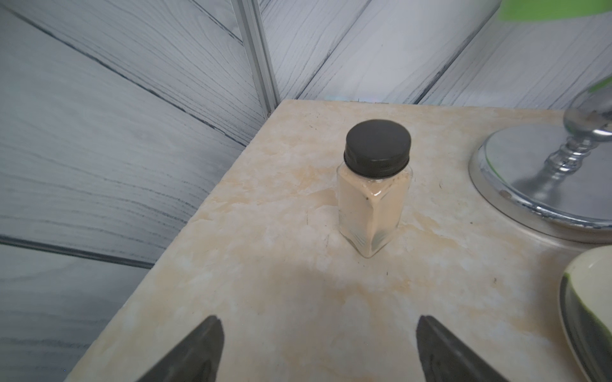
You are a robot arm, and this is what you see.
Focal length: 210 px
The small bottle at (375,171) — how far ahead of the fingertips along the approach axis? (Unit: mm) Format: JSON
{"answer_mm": 64}
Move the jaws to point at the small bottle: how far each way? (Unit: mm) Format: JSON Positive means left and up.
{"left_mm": -38, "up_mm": 44}
